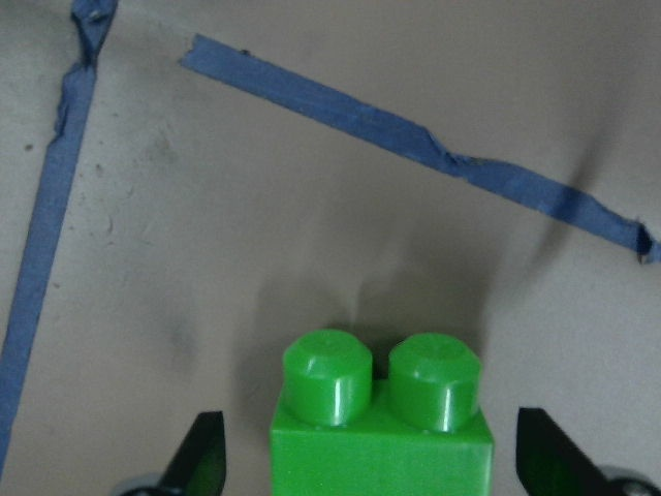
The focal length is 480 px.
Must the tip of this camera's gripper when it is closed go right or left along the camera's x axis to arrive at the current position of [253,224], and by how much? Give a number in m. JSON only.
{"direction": "left", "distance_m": 0.037}

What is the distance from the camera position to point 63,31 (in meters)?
0.138

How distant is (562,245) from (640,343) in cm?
4.3

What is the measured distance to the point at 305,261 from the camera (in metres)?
0.152

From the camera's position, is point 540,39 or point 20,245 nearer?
point 540,39

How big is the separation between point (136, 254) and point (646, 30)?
0.162m

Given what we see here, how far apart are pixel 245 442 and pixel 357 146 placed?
0.111 metres

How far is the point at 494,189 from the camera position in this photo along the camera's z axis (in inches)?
5.60

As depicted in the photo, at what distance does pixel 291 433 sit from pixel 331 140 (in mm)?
85

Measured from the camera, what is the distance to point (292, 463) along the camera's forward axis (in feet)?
0.449

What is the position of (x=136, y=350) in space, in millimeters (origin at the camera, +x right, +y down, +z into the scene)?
(-67, 35, 164)

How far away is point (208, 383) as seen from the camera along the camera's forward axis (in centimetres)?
16.6

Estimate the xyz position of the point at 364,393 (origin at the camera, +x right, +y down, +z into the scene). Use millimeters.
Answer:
(9, 42, 139)

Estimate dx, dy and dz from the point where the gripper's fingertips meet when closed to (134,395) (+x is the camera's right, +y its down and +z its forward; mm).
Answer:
(-82, -6, 9)

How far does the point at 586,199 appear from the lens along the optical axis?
14.1 centimetres

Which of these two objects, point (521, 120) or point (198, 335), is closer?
point (521, 120)

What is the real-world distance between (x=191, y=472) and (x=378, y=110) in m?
0.107

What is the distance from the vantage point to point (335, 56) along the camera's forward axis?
135mm

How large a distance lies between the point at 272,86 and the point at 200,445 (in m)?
0.101

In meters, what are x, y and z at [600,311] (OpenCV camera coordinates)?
(0.084, 0.019, 0.150)

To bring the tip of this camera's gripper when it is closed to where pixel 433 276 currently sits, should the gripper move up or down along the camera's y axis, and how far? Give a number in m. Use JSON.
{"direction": "up", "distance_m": 0.049}

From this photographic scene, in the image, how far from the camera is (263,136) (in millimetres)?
143

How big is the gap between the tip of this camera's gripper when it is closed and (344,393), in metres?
0.032

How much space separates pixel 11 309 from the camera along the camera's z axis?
0.163 metres
